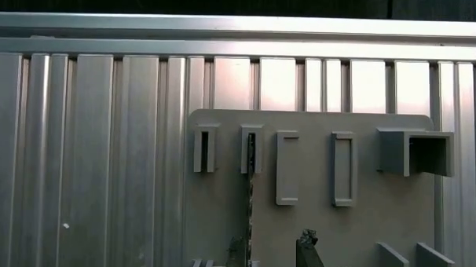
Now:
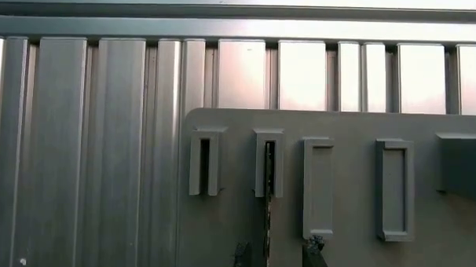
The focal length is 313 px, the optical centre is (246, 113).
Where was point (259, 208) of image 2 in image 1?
[243, 181]
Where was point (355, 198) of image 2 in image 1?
[315, 175]
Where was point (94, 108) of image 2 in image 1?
[120, 109]
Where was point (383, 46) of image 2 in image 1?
[339, 61]
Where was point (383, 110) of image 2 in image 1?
[339, 109]
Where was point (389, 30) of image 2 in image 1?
[343, 49]
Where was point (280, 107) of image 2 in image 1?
[261, 108]
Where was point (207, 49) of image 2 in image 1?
[206, 63]
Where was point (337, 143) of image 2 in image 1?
[302, 135]
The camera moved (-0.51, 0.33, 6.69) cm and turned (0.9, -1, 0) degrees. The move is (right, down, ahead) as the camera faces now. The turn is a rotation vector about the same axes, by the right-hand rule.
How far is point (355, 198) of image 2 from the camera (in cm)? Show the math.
In image 1: (315, 175)
Lens distortion: small
Corrected for the turn = (315, 175) rotated by (-0.9, 1, 0) degrees = (321, 180)
Parallax in x = 321 - 355 = -34 px
Pixels from centre = 321 - 246 = 75 px
Depth = (focal length · move right - pixels from centre · move ahead) / parallax = (313 · (-0.51) - 75 · 6.69) / (-34) = (-159.63 - 501.75) / (-34) = -661.38 / (-34) = 19.5 cm
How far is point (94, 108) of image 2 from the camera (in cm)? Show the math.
In image 1: (120, 109)
Lens distortion: small
Corrected for the turn = (120, 109) rotated by (-0.9, 1, 0) degrees = (126, 114)
Parallax in x = 126 - 94 = 32 px
Pixels from centre = 126 - 246 = -120 px
Depth = (focal length · move right - pixels from centre · move ahead) / parallax = (313 · (-0.51) - (-120) · 6.69) / 32 = (-159.63 - (-802.8)) / 32 = 643.17 / 32 = 20.1 cm
